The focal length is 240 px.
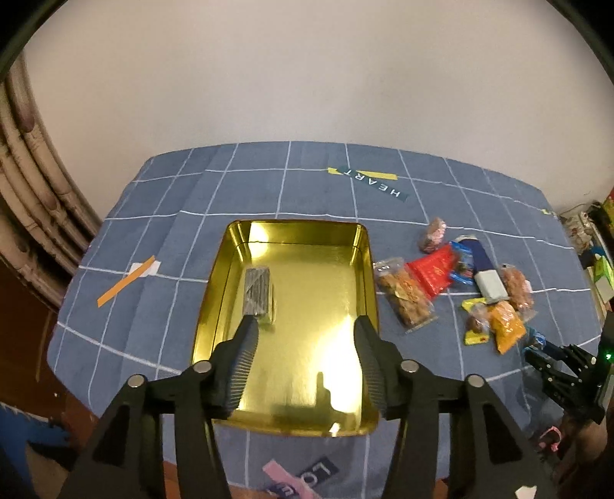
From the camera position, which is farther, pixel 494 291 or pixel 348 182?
pixel 348 182

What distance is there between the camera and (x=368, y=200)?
38.0 cm

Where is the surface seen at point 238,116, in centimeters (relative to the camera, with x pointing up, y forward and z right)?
(32.2, 43.9, -15.1)

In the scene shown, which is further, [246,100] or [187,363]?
[246,100]

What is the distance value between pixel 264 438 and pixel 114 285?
1.053ft

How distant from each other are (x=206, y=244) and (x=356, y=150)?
36.4 centimetres

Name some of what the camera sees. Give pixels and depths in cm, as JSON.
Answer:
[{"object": "tin", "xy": [368, 269], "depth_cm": 25.8}]

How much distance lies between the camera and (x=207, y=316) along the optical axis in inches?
9.15

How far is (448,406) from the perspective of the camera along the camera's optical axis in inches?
2.31

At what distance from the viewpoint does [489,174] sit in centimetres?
44.9

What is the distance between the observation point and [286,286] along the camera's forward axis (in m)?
0.291

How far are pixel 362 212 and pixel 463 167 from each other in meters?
0.347

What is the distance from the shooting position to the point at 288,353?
24.5cm

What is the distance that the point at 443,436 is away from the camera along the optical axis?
17.5 cm

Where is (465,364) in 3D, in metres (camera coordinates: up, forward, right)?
(-0.128, 0.223, 0.197)

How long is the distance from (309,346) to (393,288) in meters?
0.120

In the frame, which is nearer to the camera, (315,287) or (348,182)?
(315,287)

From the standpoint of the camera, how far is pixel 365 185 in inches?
15.82
